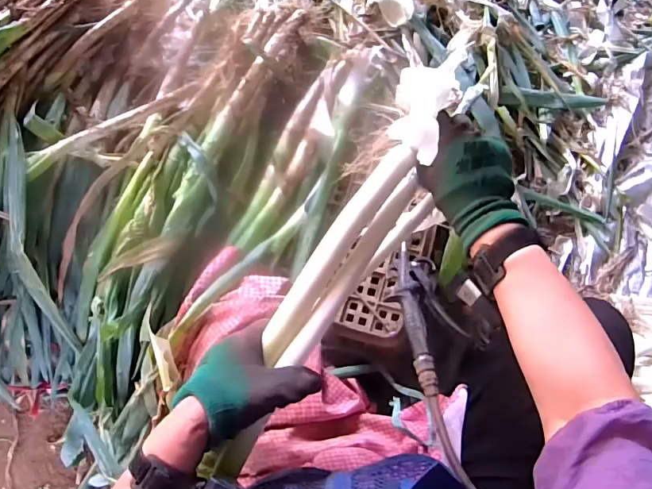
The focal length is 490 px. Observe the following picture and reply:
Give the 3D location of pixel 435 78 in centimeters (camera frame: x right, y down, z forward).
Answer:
(11.3, -16.5, 46.1)

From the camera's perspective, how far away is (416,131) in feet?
1.534

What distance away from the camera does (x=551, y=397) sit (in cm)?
35.2

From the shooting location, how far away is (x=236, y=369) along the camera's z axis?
15.63 inches

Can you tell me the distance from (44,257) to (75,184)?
14.3 centimetres

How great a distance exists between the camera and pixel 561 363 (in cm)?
35.2

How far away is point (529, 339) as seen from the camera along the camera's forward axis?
383 mm

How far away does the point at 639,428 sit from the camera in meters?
0.259

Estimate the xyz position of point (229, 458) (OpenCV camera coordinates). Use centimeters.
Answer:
(-8.4, 19.7, 41.2)

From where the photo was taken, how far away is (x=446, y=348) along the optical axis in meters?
0.842

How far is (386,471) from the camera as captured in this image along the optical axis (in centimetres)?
45.0

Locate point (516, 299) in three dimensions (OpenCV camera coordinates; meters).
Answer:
(0.167, 0.047, 0.403)

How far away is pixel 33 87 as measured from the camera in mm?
787
